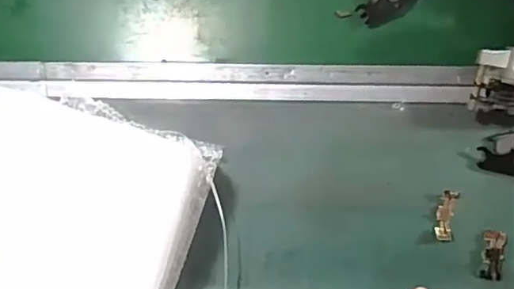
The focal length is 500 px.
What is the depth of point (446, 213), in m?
0.53
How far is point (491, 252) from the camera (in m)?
0.52
